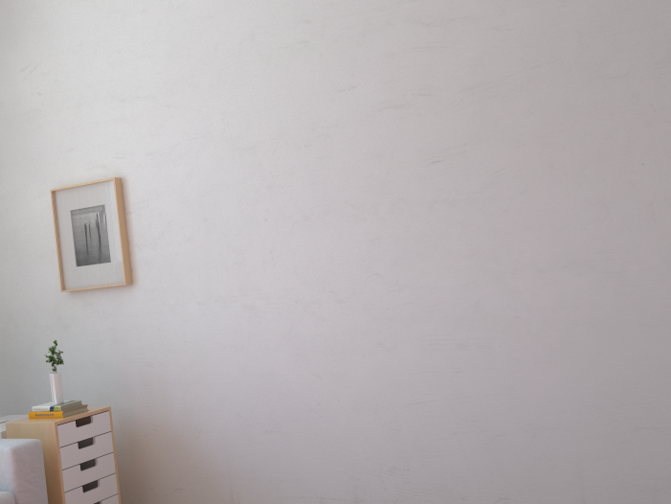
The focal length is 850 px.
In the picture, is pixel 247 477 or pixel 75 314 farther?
pixel 75 314

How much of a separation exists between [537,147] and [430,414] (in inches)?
45.1

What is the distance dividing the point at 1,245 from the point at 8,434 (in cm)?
121

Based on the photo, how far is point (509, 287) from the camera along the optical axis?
328 cm

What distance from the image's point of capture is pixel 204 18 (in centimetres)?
389

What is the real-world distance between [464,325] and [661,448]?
84cm

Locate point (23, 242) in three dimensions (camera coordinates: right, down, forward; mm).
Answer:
(-1649, -48, 4476)

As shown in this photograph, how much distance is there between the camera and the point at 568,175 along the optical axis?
316cm

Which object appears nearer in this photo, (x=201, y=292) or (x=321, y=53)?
(x=321, y=53)

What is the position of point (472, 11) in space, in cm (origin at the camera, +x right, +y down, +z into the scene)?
(53, -93, 331)

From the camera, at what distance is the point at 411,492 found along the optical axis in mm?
3500

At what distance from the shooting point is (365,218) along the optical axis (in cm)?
355

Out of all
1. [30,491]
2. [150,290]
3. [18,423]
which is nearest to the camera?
[30,491]

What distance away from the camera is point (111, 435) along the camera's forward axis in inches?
154

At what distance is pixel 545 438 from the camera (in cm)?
324

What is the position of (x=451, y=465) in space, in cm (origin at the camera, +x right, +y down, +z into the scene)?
(47, 86, 342)

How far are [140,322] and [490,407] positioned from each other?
1771mm

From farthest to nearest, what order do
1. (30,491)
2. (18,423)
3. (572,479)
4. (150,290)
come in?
(150,290), (18,423), (30,491), (572,479)

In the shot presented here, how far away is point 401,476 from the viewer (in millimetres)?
3519

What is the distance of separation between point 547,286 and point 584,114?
65 centimetres

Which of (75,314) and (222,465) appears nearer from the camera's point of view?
(222,465)

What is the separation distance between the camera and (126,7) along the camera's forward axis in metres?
4.10

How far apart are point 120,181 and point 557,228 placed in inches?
83.7
